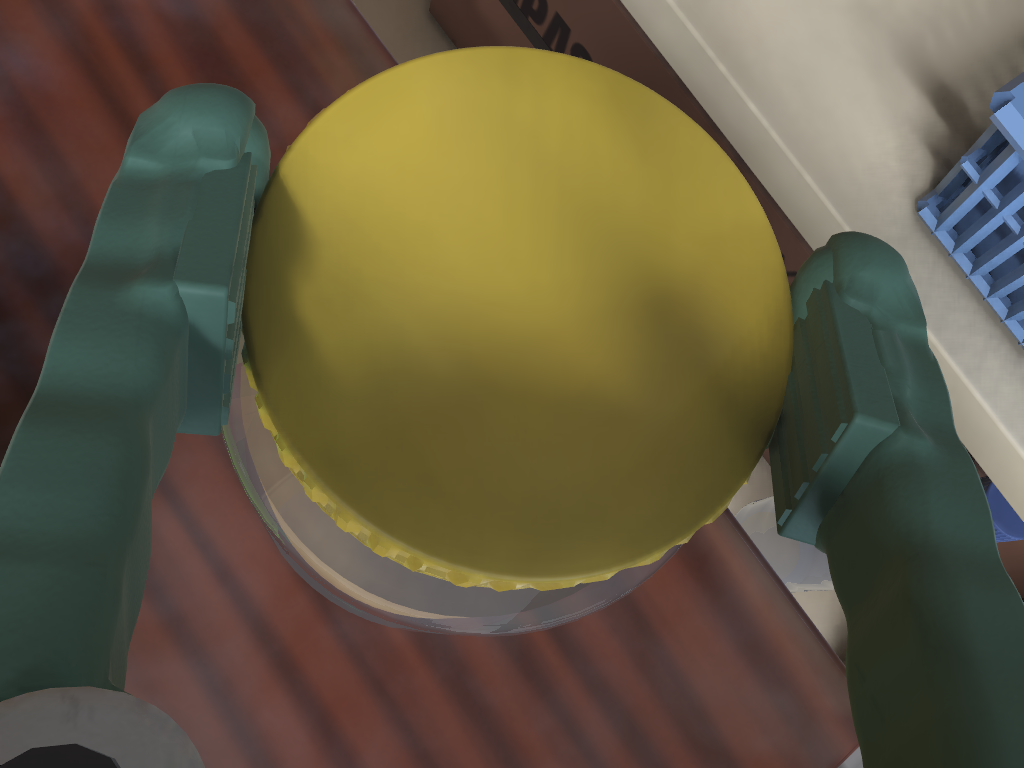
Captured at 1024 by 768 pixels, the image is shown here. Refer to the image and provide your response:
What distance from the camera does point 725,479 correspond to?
0.123 metres

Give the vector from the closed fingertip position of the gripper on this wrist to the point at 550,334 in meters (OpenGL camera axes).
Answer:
(0.002, -0.012, 0.011)

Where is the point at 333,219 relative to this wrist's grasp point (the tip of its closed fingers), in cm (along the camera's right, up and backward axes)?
(-2.6, 0.3, 1.3)

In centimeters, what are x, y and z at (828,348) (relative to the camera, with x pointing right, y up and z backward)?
(4.0, 0.5, -11.8)

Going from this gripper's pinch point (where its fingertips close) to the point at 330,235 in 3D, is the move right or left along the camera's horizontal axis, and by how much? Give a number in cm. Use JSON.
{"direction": "left", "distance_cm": 2.6}

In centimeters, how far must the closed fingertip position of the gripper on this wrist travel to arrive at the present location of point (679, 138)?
2.8

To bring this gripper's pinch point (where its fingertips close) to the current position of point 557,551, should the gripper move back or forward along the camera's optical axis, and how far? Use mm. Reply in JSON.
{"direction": "back", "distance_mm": 18}

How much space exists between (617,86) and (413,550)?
7.3cm

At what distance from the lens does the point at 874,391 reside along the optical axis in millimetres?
109

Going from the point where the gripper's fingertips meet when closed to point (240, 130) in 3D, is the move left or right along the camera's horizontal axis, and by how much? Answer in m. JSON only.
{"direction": "left", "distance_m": 0.036}

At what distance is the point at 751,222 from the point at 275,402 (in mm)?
71

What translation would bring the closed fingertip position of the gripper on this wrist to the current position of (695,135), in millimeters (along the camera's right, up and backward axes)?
(24, 18, -1)

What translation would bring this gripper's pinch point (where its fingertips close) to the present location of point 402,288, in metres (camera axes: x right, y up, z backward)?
(-0.017, -0.006, 0.013)

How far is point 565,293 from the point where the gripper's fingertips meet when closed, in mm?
12

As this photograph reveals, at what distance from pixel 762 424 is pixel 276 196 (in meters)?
0.072

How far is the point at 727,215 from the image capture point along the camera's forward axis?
13.3 centimetres

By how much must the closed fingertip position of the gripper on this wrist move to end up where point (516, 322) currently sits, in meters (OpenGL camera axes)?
(-0.002, -0.010, 0.011)

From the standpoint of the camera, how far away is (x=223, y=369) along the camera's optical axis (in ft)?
0.333

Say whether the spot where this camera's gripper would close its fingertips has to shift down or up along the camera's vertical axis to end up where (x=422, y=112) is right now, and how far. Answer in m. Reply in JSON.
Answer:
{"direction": "up", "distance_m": 0.019}

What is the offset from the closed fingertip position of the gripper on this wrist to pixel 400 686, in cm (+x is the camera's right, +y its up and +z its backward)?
(-4.0, -11.9, -17.4)
